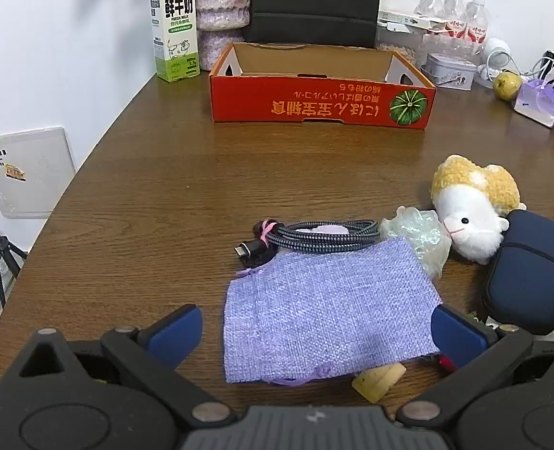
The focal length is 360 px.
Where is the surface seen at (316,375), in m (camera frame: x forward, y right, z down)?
(0.190, 0.021, 0.086)

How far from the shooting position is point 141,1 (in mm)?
684

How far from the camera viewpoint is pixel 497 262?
257 millimetres

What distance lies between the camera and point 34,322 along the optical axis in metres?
0.247

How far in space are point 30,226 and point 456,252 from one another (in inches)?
54.04

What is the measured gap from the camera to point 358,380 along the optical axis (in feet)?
0.693

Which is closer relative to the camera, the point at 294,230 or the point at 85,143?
the point at 294,230

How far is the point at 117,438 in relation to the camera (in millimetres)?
50

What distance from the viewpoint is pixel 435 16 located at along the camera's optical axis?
0.684 metres

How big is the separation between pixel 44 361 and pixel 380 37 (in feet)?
2.586

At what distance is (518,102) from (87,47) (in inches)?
40.77

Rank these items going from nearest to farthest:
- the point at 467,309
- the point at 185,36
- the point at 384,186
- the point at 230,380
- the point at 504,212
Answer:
the point at 230,380 < the point at 467,309 < the point at 504,212 < the point at 384,186 < the point at 185,36

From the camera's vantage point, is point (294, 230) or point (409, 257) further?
point (294, 230)

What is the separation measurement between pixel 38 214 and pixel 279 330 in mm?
1227

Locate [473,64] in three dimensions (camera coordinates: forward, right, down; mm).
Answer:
(729, 480, -403)

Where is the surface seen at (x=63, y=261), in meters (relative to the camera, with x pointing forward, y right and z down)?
(0.300, -0.207, 0.035)

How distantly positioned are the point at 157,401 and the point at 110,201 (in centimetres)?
34.9

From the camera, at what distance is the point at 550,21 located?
655mm

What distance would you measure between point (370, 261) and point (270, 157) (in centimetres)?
23.2

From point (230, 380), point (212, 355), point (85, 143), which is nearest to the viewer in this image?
point (230, 380)

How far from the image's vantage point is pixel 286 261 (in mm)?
252

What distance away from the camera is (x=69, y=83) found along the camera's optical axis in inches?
31.71

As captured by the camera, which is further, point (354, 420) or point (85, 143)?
point (85, 143)
